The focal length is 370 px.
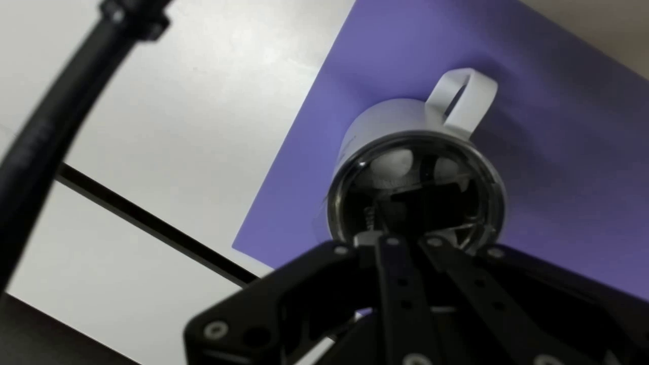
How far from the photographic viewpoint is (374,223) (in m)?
0.18

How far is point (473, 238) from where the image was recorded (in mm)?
181

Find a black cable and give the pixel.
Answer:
(66, 106)

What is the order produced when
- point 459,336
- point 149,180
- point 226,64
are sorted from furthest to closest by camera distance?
1. point 149,180
2. point 226,64
3. point 459,336

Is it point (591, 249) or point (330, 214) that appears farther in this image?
point (591, 249)

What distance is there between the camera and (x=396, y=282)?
9.7cm

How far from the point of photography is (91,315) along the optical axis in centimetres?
37.4

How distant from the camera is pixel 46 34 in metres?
0.27

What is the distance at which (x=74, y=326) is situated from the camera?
1.252 ft

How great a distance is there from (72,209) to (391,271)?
0.33 metres

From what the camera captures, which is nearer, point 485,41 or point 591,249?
point 485,41

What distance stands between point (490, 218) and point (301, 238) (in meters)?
0.17

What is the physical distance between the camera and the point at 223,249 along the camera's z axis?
324 mm

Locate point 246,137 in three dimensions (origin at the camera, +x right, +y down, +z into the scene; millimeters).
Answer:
(-61, -36, 283)

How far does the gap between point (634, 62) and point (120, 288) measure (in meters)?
0.44

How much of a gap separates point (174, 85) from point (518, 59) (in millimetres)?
238

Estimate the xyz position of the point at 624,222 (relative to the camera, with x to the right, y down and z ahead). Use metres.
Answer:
(0.215, 0.027, 0.269)

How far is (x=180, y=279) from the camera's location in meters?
0.34
